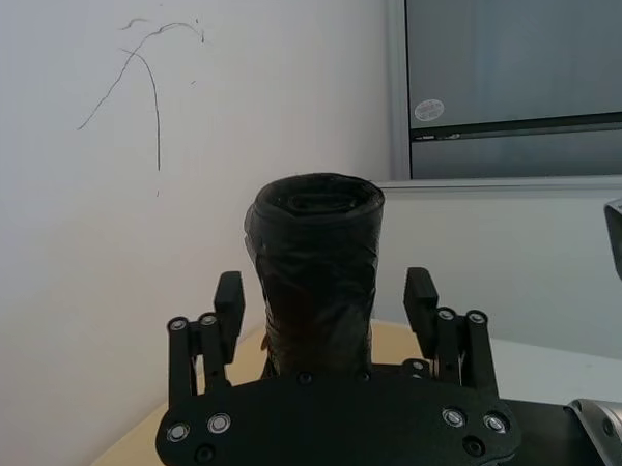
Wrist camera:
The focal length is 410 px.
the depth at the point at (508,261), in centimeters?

74.6 centimeters.

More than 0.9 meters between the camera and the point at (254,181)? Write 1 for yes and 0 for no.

0

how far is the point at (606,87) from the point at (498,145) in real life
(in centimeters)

24.7 centimeters.

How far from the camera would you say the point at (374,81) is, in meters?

0.905 meters.

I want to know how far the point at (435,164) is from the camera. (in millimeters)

1087 millimeters.

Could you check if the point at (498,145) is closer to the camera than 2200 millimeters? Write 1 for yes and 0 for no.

1

